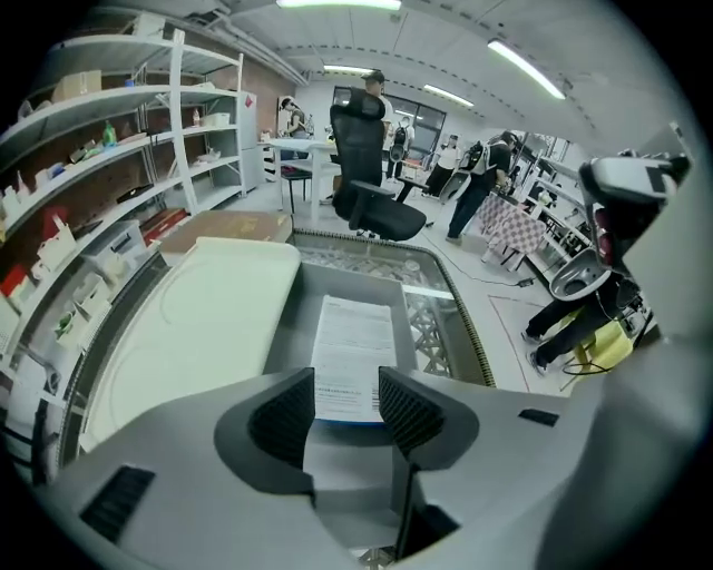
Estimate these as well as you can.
Checking: how far is pixel (231, 197) from my camera right now?
Roughly 2.02 m
What's the as-the-crow-flies distance from pixel (501, 311) to pixel (438, 210)?
Roughly 2.23 m
Between pixel (500, 248) and pixel (275, 195), what's the distance?
Roughly 3.64 m
